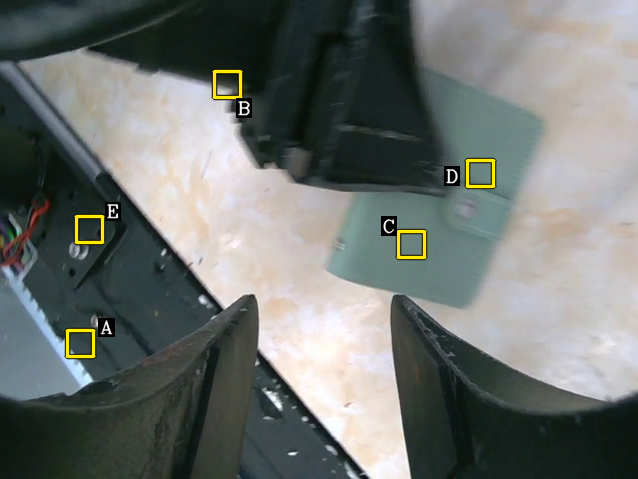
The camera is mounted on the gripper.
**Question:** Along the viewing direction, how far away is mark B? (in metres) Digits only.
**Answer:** 0.149

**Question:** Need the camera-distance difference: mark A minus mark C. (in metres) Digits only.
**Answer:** 0.112

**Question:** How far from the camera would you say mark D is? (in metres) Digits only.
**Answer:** 0.207

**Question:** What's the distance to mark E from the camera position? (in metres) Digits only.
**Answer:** 0.319

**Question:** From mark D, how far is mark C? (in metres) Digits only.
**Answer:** 0.048

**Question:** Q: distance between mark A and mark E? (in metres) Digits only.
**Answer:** 0.086

